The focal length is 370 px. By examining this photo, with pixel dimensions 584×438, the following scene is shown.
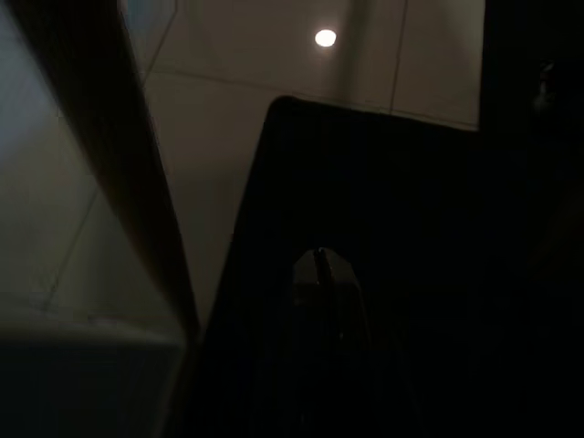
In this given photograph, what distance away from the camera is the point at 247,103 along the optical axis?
0.86 m

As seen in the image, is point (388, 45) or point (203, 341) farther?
point (388, 45)

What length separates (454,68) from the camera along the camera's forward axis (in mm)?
915

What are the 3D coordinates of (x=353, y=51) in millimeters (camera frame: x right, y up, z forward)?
(146, 415, 926)

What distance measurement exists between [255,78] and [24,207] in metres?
0.58

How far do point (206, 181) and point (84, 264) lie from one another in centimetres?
29.5

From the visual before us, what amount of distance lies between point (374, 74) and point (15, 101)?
844 millimetres

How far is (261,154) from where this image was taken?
81.7 cm

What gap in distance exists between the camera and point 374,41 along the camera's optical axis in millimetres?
940

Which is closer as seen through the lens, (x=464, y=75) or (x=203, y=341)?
(x=203, y=341)

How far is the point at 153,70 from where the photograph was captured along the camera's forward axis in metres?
0.88

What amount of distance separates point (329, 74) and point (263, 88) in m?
0.17

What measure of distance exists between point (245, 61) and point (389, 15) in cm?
40.5

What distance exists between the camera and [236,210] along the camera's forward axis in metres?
0.77

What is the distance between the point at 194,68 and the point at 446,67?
617 mm

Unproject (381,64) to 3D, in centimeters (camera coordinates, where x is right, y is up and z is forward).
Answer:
(21.4, 37.9, 91.4)

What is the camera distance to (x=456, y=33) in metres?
0.96

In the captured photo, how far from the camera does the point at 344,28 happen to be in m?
0.95

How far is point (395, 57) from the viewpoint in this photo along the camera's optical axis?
0.92m

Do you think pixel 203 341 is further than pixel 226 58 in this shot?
No

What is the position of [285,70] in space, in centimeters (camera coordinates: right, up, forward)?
(-2.4, 35.5, 89.7)
